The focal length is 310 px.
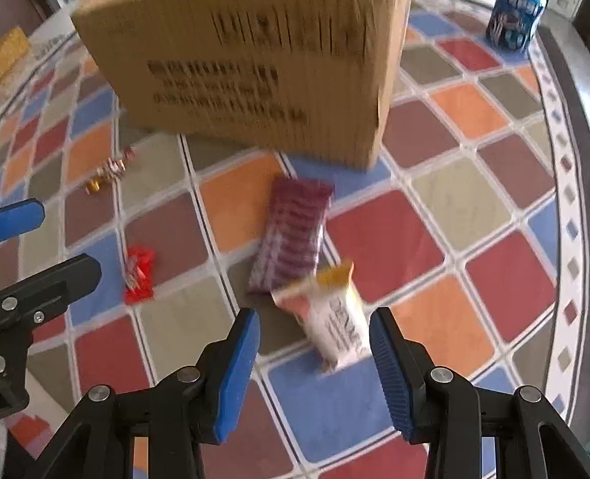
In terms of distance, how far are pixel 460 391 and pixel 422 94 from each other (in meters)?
0.278

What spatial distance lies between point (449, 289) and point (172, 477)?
0.196 metres

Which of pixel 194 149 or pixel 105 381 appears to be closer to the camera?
pixel 105 381

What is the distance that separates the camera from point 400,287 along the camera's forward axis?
197 millimetres

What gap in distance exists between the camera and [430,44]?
0.966 feet

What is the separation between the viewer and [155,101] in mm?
222

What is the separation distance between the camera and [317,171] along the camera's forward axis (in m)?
0.237

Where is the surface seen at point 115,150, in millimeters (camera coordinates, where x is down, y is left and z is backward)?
(-89, 185, -275)

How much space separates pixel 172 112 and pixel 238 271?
143mm

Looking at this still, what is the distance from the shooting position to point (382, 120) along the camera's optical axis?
17.9 cm

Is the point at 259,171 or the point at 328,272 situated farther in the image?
the point at 259,171

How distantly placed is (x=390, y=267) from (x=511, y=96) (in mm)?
248

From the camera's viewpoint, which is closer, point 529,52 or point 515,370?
point 515,370

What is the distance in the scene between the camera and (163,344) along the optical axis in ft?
0.649

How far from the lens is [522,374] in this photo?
6.33 inches

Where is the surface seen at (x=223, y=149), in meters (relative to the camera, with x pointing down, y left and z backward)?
(-0.076, 0.061, -0.255)

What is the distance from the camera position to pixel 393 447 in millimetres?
155

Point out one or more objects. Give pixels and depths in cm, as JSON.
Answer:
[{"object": "long purple packet", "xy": [292, 232], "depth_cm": 21.0}, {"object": "blue can", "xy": [515, 11], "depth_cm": 22.5}]
